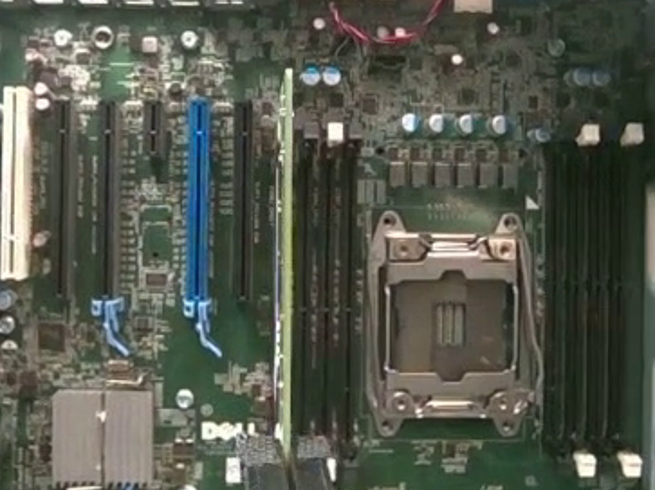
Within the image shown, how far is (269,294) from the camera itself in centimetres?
33.0

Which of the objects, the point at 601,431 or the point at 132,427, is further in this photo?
the point at 601,431

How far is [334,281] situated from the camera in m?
0.331

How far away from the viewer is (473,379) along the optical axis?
0.338 metres

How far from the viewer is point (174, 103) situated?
12.59 inches

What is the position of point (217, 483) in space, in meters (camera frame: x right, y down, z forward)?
(-0.051, 0.110, 0.332)

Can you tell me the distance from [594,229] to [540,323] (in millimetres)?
50

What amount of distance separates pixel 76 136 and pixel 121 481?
0.519 ft

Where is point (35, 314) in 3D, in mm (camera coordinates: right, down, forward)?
(-134, 32, 317)

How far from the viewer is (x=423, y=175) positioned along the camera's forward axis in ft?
1.083

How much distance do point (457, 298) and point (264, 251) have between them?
0.091 m

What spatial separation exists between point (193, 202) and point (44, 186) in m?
0.071

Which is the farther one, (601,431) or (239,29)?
(601,431)

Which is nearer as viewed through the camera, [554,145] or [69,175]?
[69,175]

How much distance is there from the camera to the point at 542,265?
1.131 ft

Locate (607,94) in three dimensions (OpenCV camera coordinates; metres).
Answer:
(0.131, -0.071, 0.344)

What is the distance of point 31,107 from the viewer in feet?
1.010

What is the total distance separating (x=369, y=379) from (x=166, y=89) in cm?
16.3

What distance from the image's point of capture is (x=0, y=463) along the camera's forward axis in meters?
0.319

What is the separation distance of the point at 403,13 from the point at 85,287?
194 millimetres

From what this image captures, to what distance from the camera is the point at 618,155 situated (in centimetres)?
34.2
